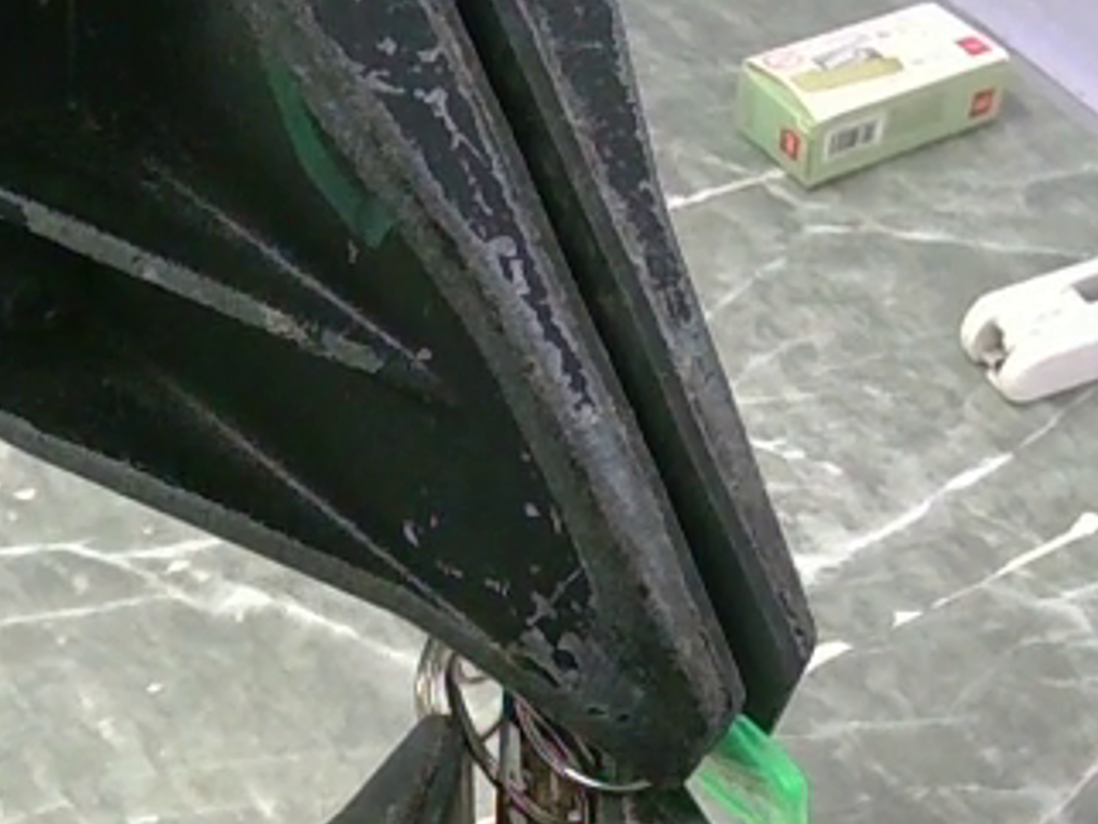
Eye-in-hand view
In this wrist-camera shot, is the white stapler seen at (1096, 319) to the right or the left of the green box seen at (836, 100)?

Right.

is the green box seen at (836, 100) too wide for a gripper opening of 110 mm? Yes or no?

No.

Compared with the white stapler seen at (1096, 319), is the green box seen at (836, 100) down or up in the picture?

Up.

